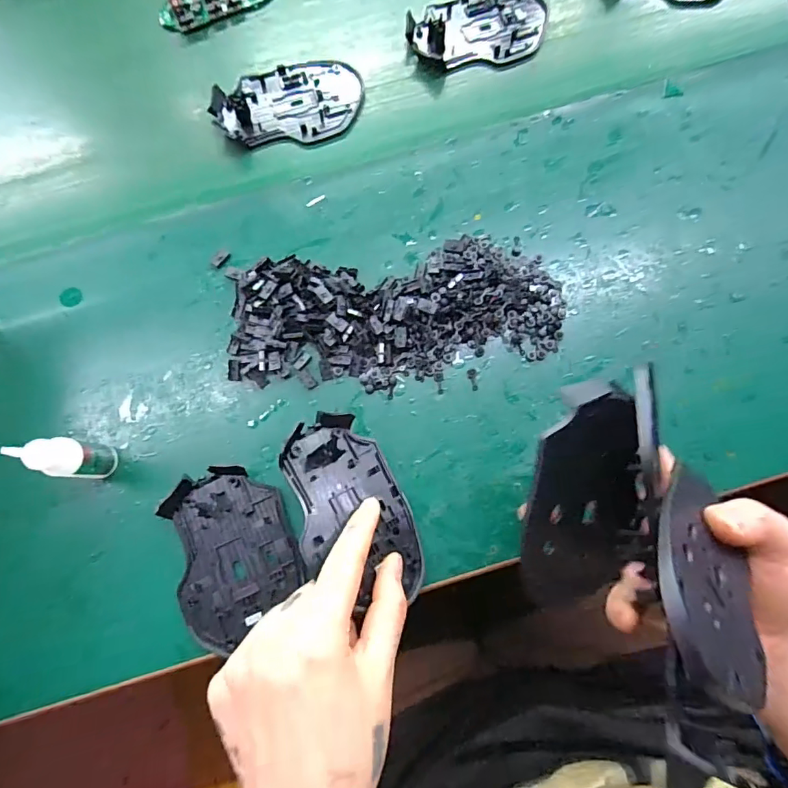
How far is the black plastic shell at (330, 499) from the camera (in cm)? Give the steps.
Opposite edges: (318, 411), (366, 609)
Physical size ≈ 12.1 cm
Size in the image = √((366 - 318)² + (609 - 411)²) = 204 px
Focal length ≈ 480 px
Distance from the camera = focal length · physical size / size in the image = 480 · 12.1 / 204 = 28.5 cm
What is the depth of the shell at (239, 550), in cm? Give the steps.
Opposite edges: (182, 478), (238, 646)
Physical size ≈ 10.9 cm
Size in the image = √((238 - 182)² + (646 - 478)²) = 177 px
Distance from the camera = focal length · physical size / size in the image = 480 · 10.9 / 177 = 29.6 cm
